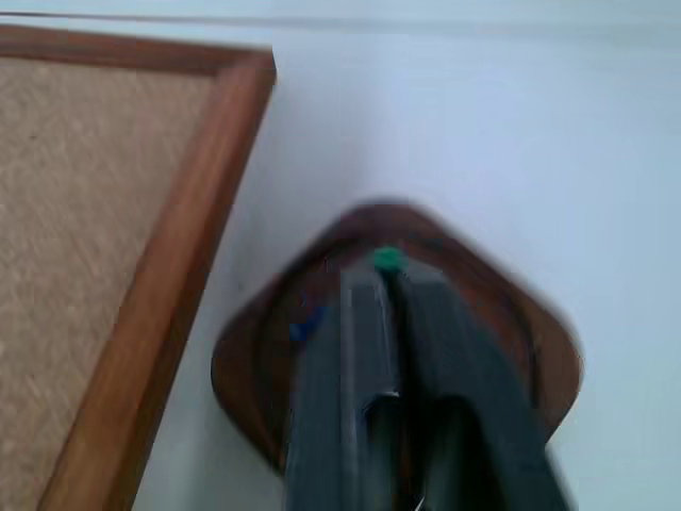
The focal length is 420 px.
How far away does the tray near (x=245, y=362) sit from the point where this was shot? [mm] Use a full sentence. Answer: The camera sees the tray near (x=245, y=362) at a depth of 121 mm.
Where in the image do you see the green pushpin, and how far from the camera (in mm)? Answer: (x=387, y=260), 96 mm
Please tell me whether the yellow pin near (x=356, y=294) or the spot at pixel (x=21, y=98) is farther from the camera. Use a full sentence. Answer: I don't see any yellow pin in this image.
